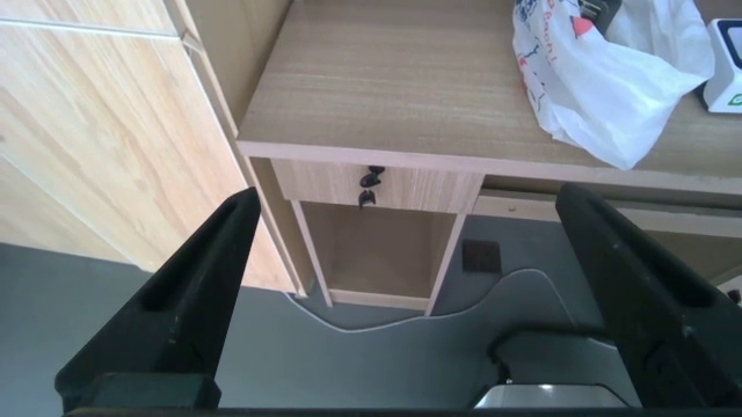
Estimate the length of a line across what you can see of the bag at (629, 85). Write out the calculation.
Actual span ≈ 17.6 cm
Edge pixels: (525, 85), (699, 85)
Span in pixels = 699 - 525 = 174 px
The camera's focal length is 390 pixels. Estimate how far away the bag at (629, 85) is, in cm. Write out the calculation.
Distance = focal length × actual span / span in pixels = 390 × 17.6 / 174 = 39.4 cm
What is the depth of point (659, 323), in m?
0.08
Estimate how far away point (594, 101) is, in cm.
40.5
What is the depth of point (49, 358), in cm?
101.2
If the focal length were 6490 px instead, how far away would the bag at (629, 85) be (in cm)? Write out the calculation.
Distance = focal length × actual span / span in pixels = 6490 × 17.6 / 174 = 656.5 cm
